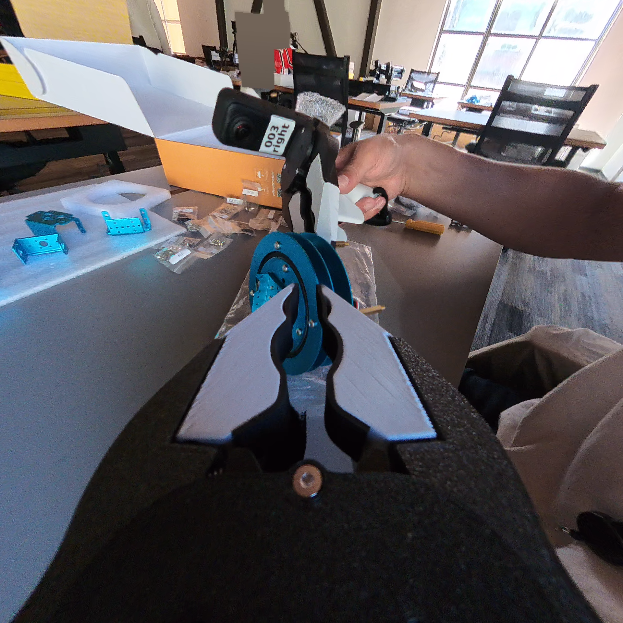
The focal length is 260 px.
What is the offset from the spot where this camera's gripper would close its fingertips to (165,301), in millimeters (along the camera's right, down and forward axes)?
(-170, 2, 153)

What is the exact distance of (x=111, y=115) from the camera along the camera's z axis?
1.645 feet

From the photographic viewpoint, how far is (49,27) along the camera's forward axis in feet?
2.716

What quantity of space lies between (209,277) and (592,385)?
456mm

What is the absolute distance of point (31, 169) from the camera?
1421 mm

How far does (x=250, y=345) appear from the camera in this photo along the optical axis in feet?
0.300

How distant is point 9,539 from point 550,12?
687.2 cm

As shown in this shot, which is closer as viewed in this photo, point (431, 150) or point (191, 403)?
point (191, 403)

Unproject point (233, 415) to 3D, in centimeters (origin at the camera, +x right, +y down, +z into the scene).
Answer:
(-2.0, 2.7, 6.8)

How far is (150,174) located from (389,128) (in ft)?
15.916

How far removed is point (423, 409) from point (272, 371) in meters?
0.044

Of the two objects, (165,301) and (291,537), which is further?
(165,301)

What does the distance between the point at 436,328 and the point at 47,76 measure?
2.665ft

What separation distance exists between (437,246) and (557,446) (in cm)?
31.8

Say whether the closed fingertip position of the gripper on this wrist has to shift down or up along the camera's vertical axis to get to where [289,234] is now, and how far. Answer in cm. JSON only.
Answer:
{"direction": "up", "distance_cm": 4.1}

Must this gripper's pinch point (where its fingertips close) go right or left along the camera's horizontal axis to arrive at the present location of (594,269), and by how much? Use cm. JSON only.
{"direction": "right", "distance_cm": 215.7}

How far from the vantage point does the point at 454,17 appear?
4.359 metres

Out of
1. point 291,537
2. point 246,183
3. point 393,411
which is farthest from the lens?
point 246,183

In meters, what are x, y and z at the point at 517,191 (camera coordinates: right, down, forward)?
(0.239, -0.139, 0.304)

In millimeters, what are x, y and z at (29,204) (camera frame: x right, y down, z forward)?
(-465, -176, 430)

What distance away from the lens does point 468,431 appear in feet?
0.212

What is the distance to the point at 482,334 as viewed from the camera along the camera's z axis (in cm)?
137.5

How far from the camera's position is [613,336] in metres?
1.453

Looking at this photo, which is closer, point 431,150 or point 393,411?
point 393,411

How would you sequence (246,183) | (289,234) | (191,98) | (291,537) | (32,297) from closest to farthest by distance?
1. (291,537)
2. (289,234)
3. (32,297)
4. (246,183)
5. (191,98)

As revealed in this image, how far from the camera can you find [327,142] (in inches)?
9.06

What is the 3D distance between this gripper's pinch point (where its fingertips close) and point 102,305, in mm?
273
